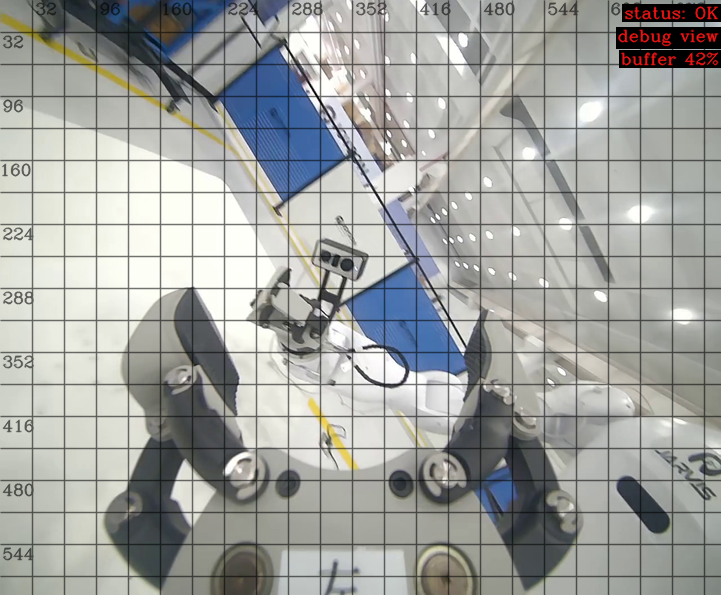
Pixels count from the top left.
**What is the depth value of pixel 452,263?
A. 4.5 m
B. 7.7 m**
B

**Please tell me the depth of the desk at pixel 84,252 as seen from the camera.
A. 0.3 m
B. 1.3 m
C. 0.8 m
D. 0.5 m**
A

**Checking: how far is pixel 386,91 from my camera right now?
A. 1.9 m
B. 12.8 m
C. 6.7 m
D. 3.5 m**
C

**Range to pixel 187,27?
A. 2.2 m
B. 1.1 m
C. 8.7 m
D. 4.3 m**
A

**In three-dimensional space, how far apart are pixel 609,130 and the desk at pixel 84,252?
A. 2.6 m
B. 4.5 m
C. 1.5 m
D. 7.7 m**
D

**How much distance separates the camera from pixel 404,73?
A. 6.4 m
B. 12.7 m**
A

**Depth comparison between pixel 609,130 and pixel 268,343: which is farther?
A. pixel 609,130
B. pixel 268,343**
A

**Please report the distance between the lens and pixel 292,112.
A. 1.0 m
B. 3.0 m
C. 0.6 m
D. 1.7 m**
B

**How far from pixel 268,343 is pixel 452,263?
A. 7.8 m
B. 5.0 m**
A

